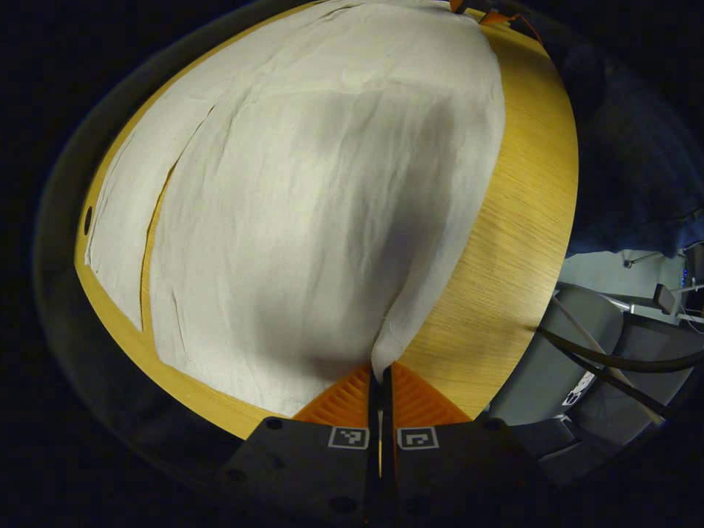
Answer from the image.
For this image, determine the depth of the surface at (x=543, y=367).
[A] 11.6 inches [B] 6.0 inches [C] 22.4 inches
[A]
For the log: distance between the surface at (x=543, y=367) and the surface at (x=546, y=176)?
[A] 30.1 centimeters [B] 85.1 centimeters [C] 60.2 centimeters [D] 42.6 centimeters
[D]
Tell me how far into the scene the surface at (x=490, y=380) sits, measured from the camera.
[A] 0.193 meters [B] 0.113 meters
[B]
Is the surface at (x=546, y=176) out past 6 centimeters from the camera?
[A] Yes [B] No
[A]
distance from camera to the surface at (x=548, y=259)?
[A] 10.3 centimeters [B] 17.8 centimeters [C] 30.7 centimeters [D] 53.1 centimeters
[A]
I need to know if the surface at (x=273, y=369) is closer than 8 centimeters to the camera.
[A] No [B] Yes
[A]
